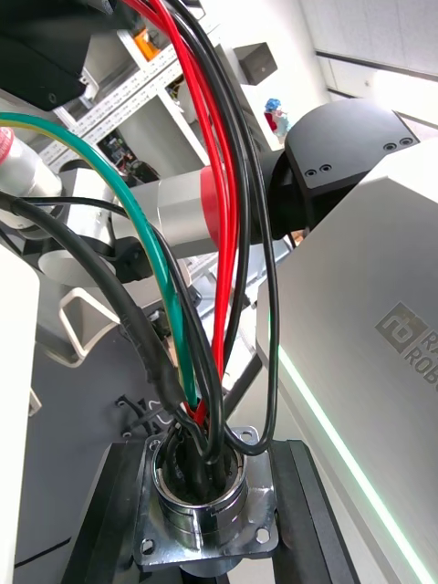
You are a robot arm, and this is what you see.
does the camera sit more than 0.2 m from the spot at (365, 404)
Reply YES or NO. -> NO
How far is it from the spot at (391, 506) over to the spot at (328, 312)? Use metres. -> around 0.089 m
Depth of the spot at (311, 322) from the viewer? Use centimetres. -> around 19.6 cm
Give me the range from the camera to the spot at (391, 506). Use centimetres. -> around 13.5 cm
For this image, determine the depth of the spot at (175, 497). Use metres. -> around 0.088 m
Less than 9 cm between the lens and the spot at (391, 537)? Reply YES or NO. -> NO
